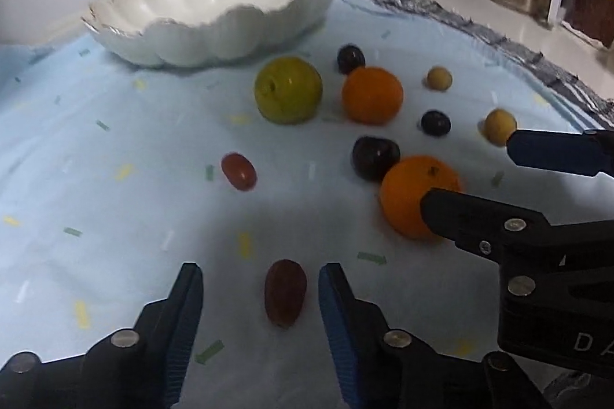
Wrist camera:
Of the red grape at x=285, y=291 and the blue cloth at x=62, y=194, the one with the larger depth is the blue cloth.
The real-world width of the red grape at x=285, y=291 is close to 2cm.
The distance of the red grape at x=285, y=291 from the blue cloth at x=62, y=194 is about 18cm.
